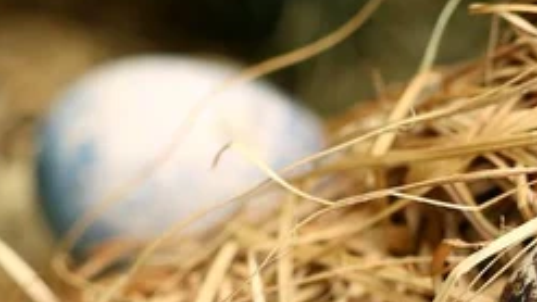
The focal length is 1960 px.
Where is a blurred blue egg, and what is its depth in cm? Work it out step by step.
Location: (164, 148)
Opposite edges: (35, 174), (318, 118)
Size in pixels = √((318 - 35)² + (174 - 118)²) = 288 px
True size ≈ 3.1 cm
Depth = focal length × true size / size in pixels = 1960 × 3.1 / 288 = 21.1 cm
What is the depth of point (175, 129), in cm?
21.2
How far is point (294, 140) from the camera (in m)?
0.22
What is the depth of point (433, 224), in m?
0.18
